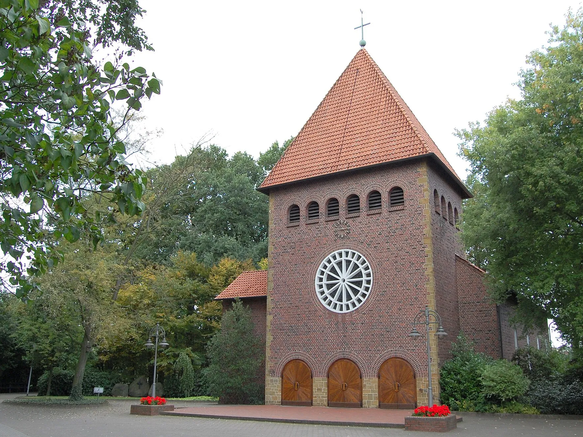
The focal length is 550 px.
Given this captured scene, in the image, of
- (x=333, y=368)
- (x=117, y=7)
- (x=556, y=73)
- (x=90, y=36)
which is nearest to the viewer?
(x=90, y=36)

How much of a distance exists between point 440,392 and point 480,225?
5.50 meters

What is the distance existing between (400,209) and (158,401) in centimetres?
1040

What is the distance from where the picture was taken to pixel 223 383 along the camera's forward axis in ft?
67.2

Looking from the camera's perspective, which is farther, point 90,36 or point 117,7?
point 117,7

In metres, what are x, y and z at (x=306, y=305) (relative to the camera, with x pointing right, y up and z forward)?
(0.55, -3.17, 20.06)

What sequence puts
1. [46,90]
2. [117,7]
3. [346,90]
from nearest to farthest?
[46,90], [117,7], [346,90]

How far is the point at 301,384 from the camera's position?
64.0ft

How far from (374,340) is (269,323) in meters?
4.40

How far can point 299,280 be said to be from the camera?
67.3 ft

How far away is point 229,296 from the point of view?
22.9m

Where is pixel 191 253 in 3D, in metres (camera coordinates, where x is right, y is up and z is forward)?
(-6.33, -2.22, 35.08)

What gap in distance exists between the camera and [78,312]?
75.8 ft

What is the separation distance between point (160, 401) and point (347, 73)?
15604 mm

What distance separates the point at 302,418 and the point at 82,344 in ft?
42.3

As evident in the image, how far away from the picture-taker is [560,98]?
51.8 ft

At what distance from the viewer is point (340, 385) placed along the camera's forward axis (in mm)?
18709

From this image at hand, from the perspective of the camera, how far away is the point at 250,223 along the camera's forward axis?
131 ft

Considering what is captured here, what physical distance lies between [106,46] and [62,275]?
1335 centimetres

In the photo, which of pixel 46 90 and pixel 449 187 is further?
pixel 449 187

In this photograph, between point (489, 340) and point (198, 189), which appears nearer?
point (489, 340)

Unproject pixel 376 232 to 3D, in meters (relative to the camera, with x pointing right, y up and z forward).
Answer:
(3.00, -0.48, 19.36)

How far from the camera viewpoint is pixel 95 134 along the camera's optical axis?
4.23 meters
